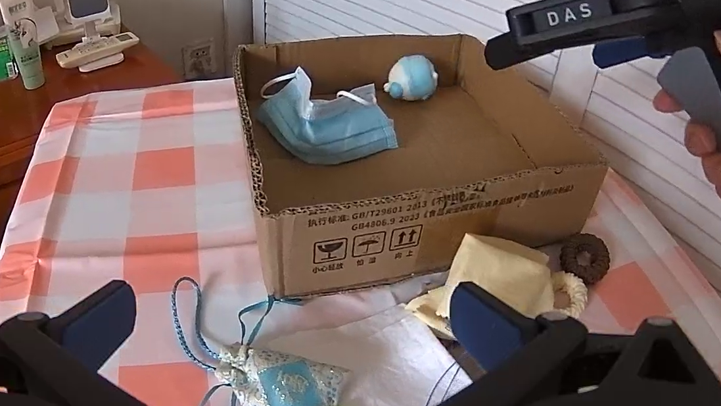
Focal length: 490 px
Q: with the blue-white round toy as reference, is the cardboard box at (486, 159) up or down in the image
A: down
Q: is a 3 cm opening between the fingers too small for the blue-white round toy? Reply YES or NO.
A: YES
Q: The cardboard box at (486, 159) is the target. Which way does the blue face mask have to move in the image to reach it, right or left?
A: right
